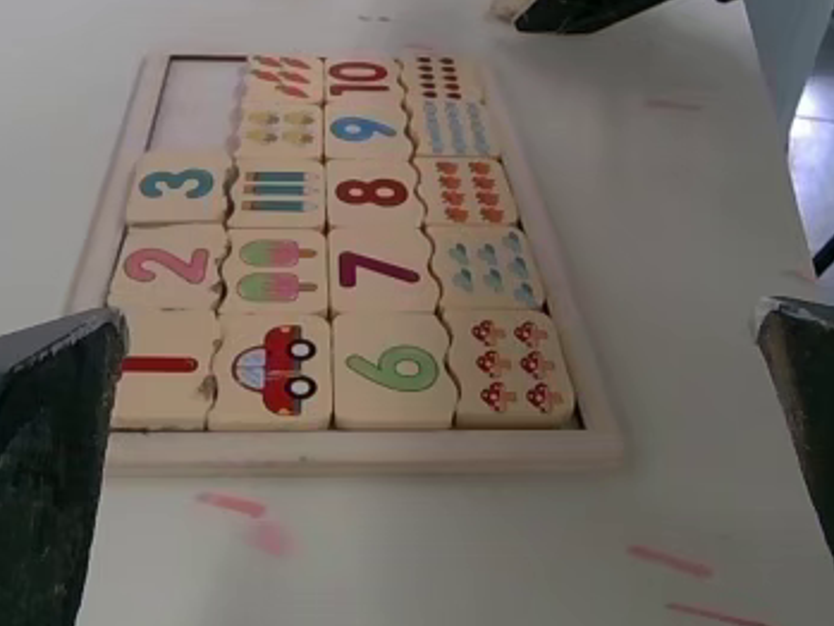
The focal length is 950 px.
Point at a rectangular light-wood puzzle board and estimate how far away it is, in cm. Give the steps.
Position in the image: (321, 240)
Edges: (80, 264), (562, 264)
Apparent size = 562 - 80 = 482 px
Physical size: about 13.1 cm
Depth = focal length * physical size / apparent size = 950 * 13.1 / 482 = 25.8 cm
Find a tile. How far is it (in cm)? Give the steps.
Position in the image: (395, 383)
Edges: (333, 371), (448, 371)
Apparent size = 448 - 333 = 115 px
Physical size: about 2.7 cm
Depth = focal length * physical size / apparent size = 950 * 2.7 / 115 = 22.3 cm
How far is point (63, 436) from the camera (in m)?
0.082
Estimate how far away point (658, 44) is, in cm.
38.5
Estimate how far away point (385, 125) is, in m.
0.313
